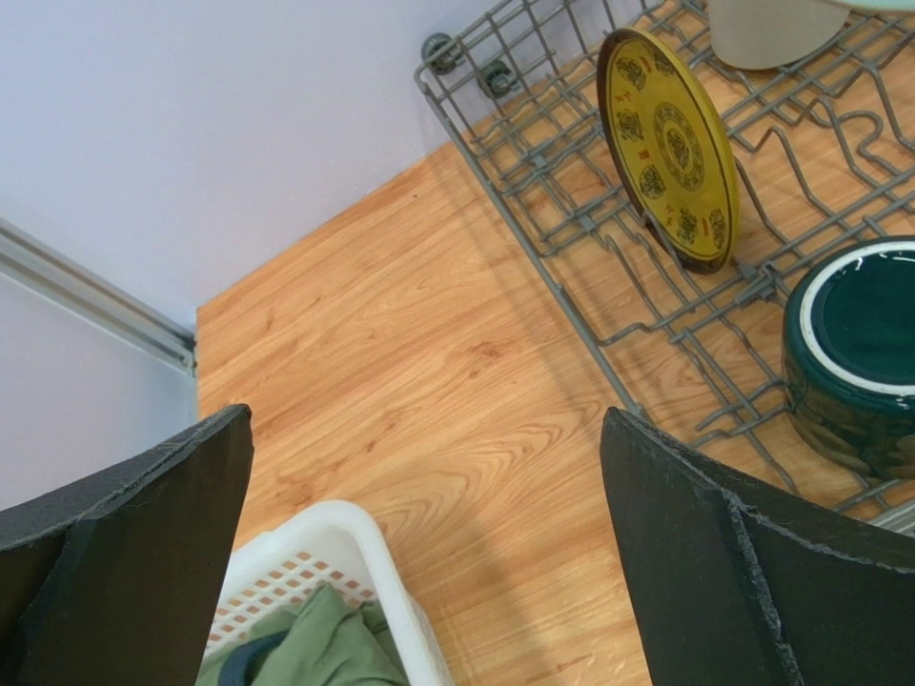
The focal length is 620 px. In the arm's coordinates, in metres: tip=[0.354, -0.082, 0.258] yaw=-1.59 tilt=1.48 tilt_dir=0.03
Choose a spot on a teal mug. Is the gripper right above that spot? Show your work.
Teal mug: pixel (906, 351)
Spot straight below the gripper: (661, 610)
Error right in the picture: about 0.129 m
Error up in the picture: about 0.068 m
Picture right, in the arm's axes = (cos(yaw), sin(yaw)) = (cos(-1.59), sin(-1.59)) = (-0.019, -1.000)
Picture up, in the arm's axes = (-sin(yaw), cos(yaw)) = (1.000, -0.019)
Move = error right * picture right + error up * picture up = 0.129 * (-0.019, -1.000) + 0.068 * (1.000, -0.019) = (0.066, -0.130) m
Target = tip + move = (0.354, -0.082) + (0.066, -0.130) = (0.420, -0.212) m
Length of the move = sqrt(0.066^2 + (-0.130)^2) = 0.146 m
Lined up (within 0.02 m)? 0.146 >= 0.02, so no
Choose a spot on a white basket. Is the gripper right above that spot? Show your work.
White basket: pixel (348, 551)
Spot straight below the gripper: (661, 610)
Error right in the picture: about -0.143 m
Error up in the picture: about 0.029 m
Picture right, in the arm's axes = (cos(yaw), sin(yaw)) = (cos(-1.59), sin(-1.59)) = (-0.019, -1.000)
Picture up, in the arm's axes = (-sin(yaw), cos(yaw)) = (1.000, -0.019)
Move = error right * picture right + error up * picture up = -0.143 * (-0.019, -1.000) + 0.029 * (1.000, -0.019) = (0.032, 0.142) m
Target = tip + move = (0.354, -0.082) + (0.032, 0.142) = (0.386, 0.060) m
Length of the move = sqrt(0.032^2 + 0.142^2) = 0.146 m
Lined up (within 0.02 m)? 0.146 >= 0.02, so no
